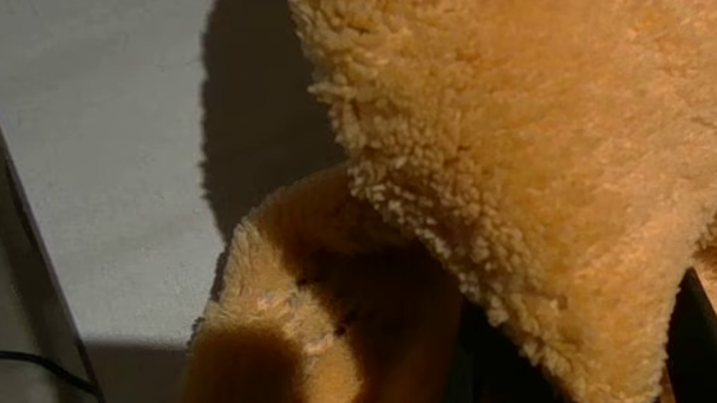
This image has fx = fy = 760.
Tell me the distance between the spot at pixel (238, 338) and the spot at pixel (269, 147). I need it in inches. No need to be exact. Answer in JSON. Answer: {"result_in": 2}
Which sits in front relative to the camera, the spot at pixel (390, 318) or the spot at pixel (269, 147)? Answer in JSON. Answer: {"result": "spot at pixel (390, 318)"}
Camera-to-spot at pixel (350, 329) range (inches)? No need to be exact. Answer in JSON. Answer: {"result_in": 4}
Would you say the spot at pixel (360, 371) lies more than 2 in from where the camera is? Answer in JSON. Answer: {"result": true}
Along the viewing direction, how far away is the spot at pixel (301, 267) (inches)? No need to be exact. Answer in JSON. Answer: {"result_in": 4}
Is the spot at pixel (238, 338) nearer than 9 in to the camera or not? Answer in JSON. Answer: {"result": true}
